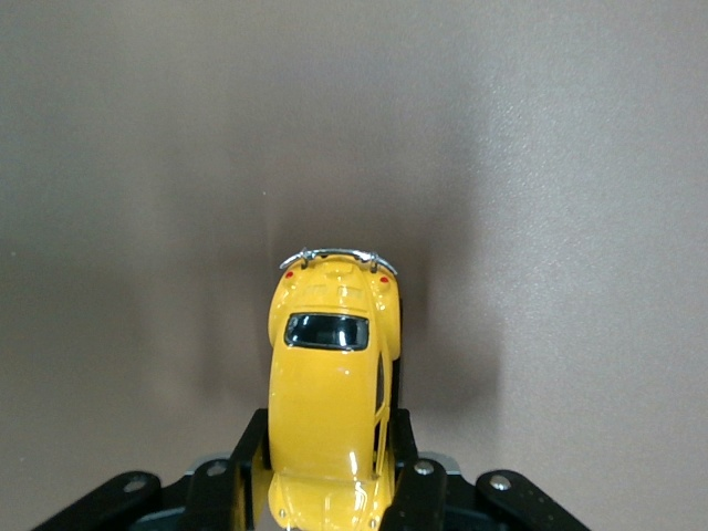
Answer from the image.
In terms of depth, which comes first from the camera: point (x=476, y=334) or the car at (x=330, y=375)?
the car at (x=330, y=375)
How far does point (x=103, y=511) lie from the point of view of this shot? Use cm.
9.8 centimetres
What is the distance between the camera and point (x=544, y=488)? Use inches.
6.4 inches
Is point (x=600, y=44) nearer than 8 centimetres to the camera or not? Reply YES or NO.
NO
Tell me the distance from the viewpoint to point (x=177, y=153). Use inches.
6.4 inches
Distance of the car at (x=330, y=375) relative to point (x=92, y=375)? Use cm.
12.3 centimetres
